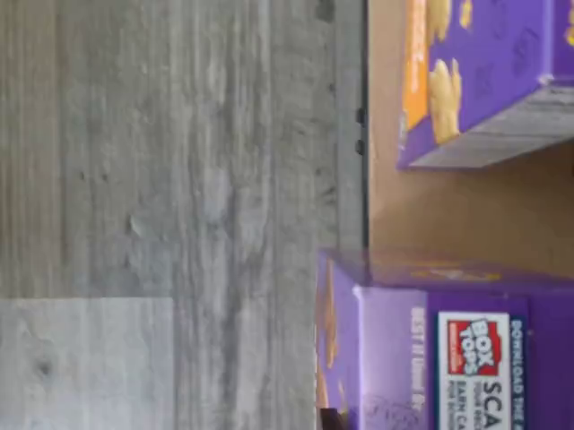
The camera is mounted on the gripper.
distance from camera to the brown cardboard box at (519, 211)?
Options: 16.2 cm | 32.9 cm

32.9 cm

